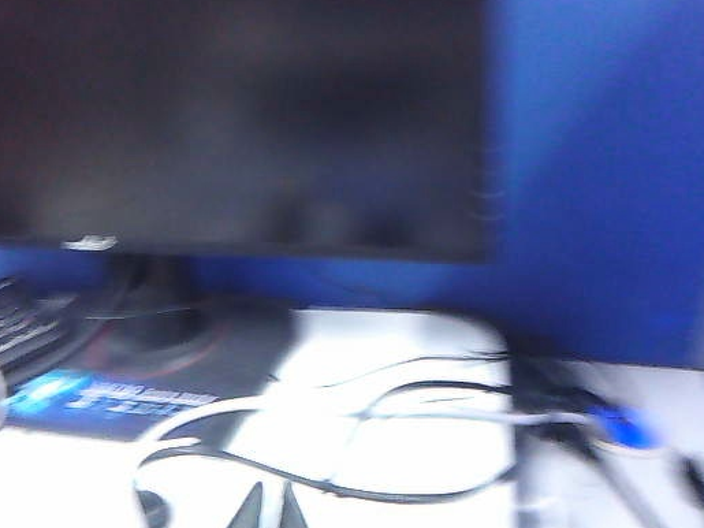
What's the depth of the spot at (573, 138) in this frame, in mm?

525 millimetres.

The spot at (550, 134) from the spot at (573, 138), distance, in mm?

19 millimetres.

how far away is the spot at (634, 34) from the camera in this shot
Report lengths in mm.

477 millimetres.

Depth of the spot at (550, 134) from the viewer, in mm?

526 millimetres.

Depth of the spot at (15, 215) from the viewer, in mm?

487 millimetres.

Need the closer of the spot at (220, 305) and the spot at (159, 240) to the camera.

The spot at (159, 240).

How far does the spot at (703, 126) lie from the point of view of this shot, in mm?

503 millimetres.

How far does the spot at (159, 240) sit from the spot at (220, 305), in mm?

164 millimetres.

